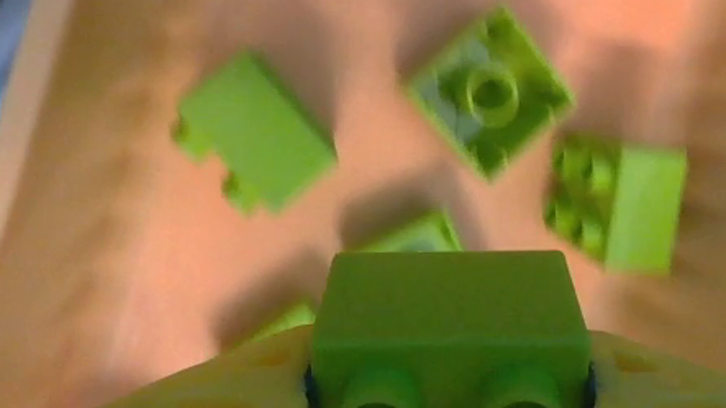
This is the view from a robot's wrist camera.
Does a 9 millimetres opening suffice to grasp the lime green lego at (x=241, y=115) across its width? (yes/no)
No.
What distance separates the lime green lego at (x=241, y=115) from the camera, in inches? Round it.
Roughly 5 inches.
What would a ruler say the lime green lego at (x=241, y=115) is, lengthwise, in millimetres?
I make the lime green lego at (x=241, y=115) about 31 millimetres.
